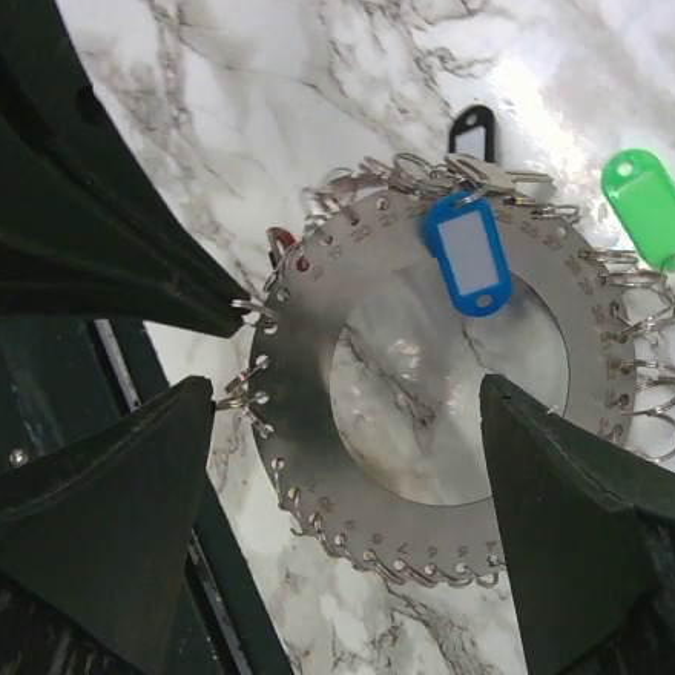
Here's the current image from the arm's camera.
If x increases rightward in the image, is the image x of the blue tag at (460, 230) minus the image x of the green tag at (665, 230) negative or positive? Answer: negative
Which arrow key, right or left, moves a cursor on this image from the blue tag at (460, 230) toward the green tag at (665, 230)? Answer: right
